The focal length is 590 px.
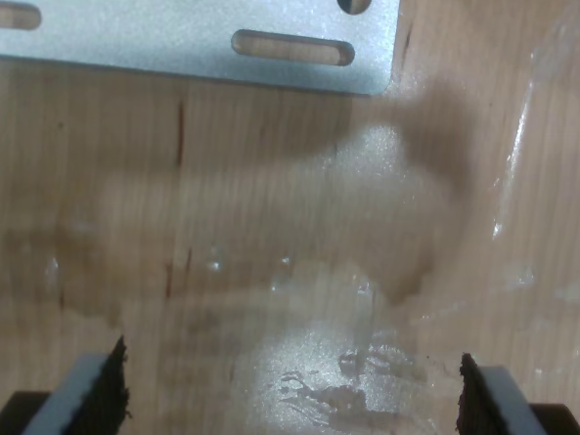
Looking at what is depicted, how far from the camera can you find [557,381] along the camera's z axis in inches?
7.22

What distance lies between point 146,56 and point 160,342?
7.7 cm

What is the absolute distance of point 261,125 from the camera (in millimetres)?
158

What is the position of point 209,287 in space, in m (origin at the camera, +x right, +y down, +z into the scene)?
(-0.022, 0.020, 0.166)

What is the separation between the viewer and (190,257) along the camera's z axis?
16.3 cm

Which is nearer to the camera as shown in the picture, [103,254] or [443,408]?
[103,254]

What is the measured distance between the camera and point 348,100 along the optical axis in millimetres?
160

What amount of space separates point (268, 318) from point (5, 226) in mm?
74

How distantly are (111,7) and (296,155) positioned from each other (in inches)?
2.31

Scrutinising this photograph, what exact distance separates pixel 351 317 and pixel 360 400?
26 millimetres

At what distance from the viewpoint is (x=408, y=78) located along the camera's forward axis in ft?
0.526

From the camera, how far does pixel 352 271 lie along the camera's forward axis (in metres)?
0.169

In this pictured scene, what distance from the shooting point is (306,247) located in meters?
0.166

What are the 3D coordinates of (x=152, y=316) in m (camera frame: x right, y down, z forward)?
(-0.038, 0.027, 0.165)

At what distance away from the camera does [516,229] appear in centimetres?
17.2

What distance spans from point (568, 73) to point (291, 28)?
0.078 m

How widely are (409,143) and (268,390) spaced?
3.21 inches

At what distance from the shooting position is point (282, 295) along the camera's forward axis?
168 millimetres

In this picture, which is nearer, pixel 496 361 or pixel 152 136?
pixel 152 136

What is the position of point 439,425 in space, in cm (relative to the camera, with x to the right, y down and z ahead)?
(4.6, 6.3, 18.2)

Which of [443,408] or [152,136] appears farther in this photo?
[443,408]
